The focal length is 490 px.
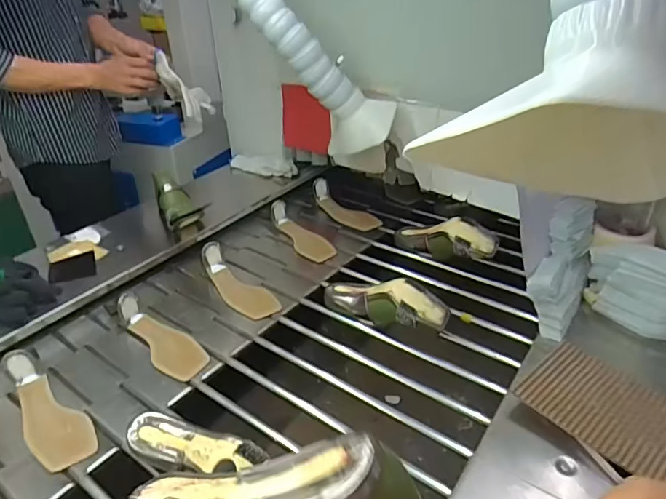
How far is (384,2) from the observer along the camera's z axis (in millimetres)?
1198

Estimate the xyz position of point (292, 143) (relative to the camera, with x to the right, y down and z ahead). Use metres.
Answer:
(-0.102, -0.269, 1.233)

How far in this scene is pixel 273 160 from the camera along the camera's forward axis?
1.28 m

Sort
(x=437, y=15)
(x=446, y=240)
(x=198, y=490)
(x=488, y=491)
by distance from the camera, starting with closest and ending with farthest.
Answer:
(x=198, y=490) < (x=488, y=491) < (x=446, y=240) < (x=437, y=15)

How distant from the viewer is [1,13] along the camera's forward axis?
39.53 inches

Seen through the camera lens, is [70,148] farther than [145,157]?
No

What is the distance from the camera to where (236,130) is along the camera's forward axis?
1.36 metres

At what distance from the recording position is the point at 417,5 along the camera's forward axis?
115.5cm

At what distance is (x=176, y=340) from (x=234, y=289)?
0.15 meters

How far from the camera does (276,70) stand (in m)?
1.21

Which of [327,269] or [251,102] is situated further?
[251,102]

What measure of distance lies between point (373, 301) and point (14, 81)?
89.8cm

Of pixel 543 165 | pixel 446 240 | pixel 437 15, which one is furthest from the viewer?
pixel 437 15

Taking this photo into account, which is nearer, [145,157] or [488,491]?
[488,491]

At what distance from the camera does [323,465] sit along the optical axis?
26.7 centimetres

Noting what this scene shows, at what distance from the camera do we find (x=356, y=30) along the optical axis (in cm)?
125.6

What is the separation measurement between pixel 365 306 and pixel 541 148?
45.1 cm

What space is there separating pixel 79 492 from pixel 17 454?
0.12 meters

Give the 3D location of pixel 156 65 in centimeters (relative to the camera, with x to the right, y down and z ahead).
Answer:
(-41.4, -43.2, 112.8)

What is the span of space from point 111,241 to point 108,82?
0.38 metres

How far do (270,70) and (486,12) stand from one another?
0.52 metres

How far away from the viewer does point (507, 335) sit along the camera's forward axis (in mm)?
805

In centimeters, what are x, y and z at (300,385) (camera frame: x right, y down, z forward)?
(-6.3, 26.8, 95.3)
